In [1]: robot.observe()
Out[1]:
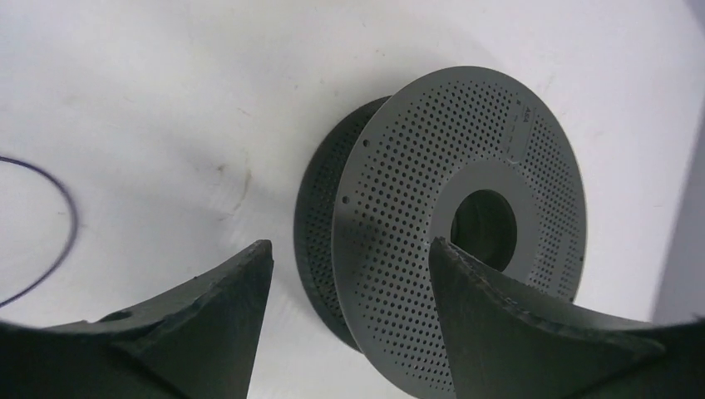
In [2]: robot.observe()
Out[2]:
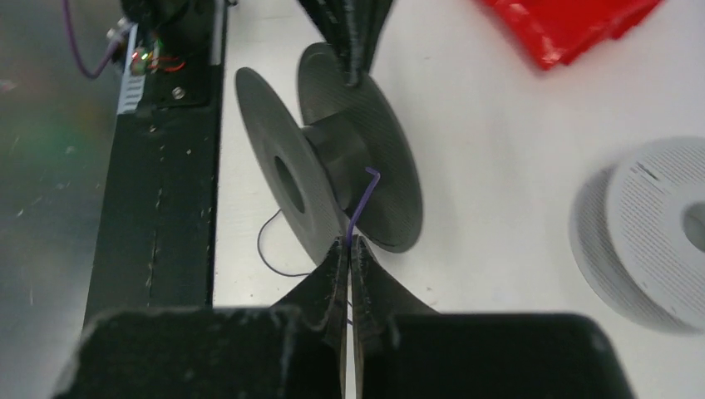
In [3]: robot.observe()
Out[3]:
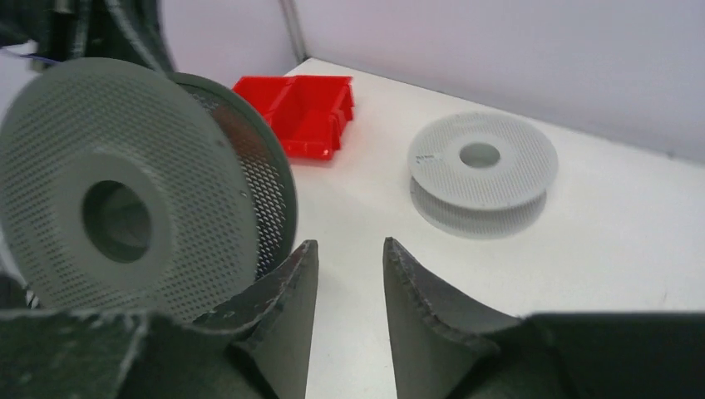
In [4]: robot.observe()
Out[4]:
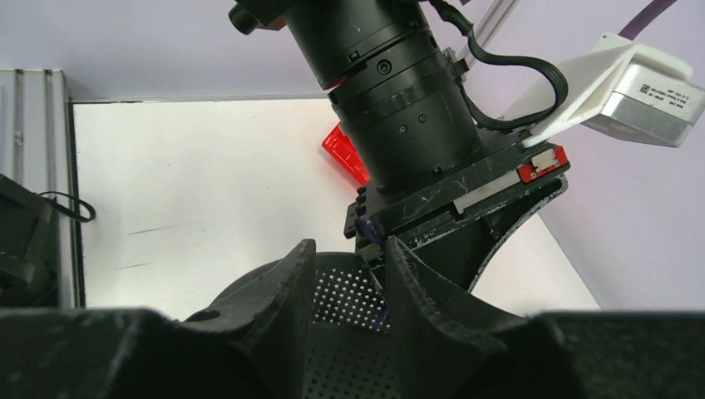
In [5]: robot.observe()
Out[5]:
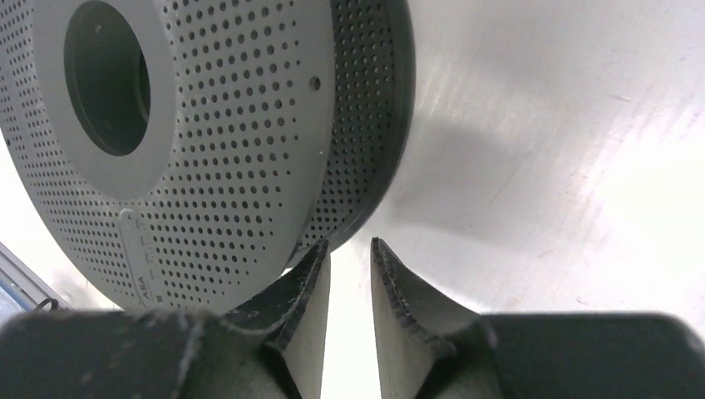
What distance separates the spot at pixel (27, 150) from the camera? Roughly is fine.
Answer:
17 centimeters
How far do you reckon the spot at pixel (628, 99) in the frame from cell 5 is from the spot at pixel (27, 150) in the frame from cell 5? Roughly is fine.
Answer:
25 centimeters
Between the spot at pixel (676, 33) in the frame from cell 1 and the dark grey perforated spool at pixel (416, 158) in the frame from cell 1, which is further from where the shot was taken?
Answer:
the spot at pixel (676, 33) in the frame from cell 1
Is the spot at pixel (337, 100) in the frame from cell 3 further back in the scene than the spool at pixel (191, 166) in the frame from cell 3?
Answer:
yes
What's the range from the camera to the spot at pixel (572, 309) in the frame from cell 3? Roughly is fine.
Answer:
41 centimeters
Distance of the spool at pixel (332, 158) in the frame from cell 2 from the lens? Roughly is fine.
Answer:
28 centimeters
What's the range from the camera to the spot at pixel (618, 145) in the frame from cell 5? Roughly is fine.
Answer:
12 centimeters
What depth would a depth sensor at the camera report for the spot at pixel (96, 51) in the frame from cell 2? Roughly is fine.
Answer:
48 centimeters
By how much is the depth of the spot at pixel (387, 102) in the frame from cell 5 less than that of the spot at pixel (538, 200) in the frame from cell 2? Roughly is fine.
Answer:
27 centimeters
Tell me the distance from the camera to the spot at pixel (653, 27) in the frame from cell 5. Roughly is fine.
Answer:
11 centimeters
